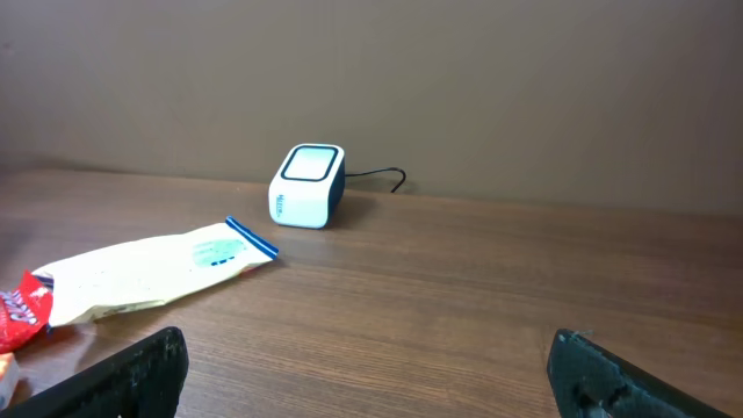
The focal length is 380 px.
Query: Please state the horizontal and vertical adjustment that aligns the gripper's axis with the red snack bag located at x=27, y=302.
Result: 0.33 m left, 0.16 m down
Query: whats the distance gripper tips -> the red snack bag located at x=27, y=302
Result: 0.43 m
